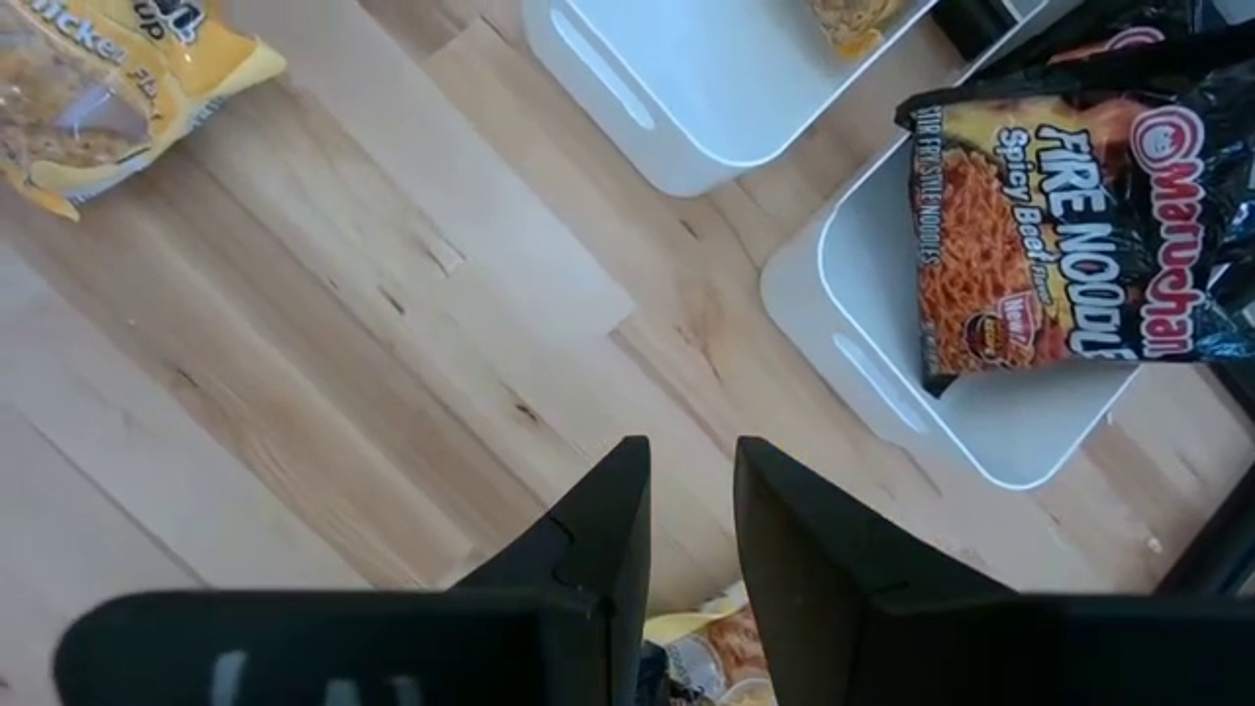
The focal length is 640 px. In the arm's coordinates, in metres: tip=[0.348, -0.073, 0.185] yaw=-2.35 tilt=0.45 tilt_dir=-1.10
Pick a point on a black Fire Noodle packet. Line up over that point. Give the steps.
Black Fire Noodle packet: pixel (1069, 206)
Going straight down, the gripper lands at: (594, 423)
Error right in the picture ~ 0.175 m
Error up in the picture ~ 0.087 m
Picture right, in the arm's axes = (cos(yaw), sin(yaw)) = (cos(-2.35), sin(-2.35)) = (-0.703, -0.711)
Picture up, in the arm's axes = (-sin(yaw), cos(yaw)) = (0.711, -0.703)
Move = error right * picture right + error up * picture up = 0.175 * (-0.703, -0.711) + 0.087 * (0.711, -0.703) = (-0.061, -0.186) m
Goal = tip + move = (0.348, -0.073) + (-0.061, -0.186) = (0.287, -0.259) m
Length of the move = sqrt((-0.061)**2 + (-0.186)**2) = 0.196 m
Lined up already (within 0.02 m)? 0.196 >= 0.02, so no
